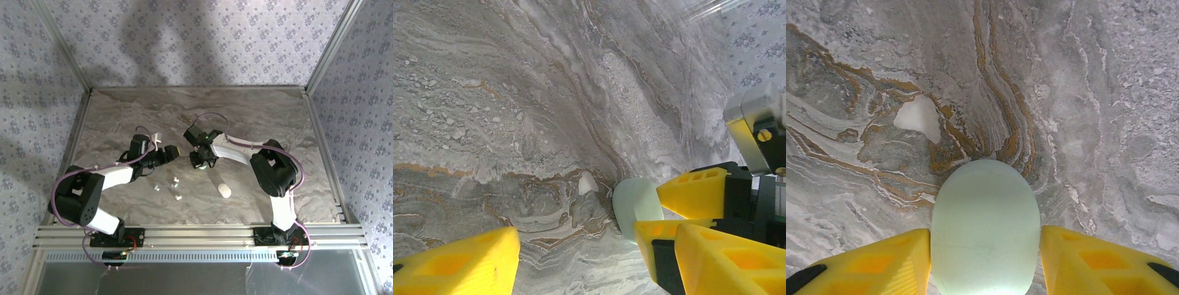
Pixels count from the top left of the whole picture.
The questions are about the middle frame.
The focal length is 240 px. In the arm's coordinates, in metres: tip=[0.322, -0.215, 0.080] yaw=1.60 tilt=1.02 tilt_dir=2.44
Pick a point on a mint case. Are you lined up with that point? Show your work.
Mint case: pixel (635, 206)
Spot straight below the gripper: (510, 228)
Gap right in the picture: about 0.095 m
Gap up in the picture: about 0.013 m
Picture right, in the arm's axes = (cos(yaw), sin(yaw)) = (cos(1.60), sin(1.60)) = (-0.029, 1.000)
Picture up, in the arm's axes = (-sin(yaw), cos(yaw)) = (-1.000, -0.029)
Move = gap right * picture right + gap up * picture up = 0.095 * (-0.029, 1.000) + 0.013 * (-1.000, -0.029) = (-0.016, 0.095) m
Target = tip + move = (0.322, -0.215) + (-0.016, 0.095) = (0.306, -0.120) m
Length of the move = sqrt((-0.016)^2 + 0.095^2) = 0.096 m
Lined up (within 0.02 m)? 0.096 >= 0.02, so no
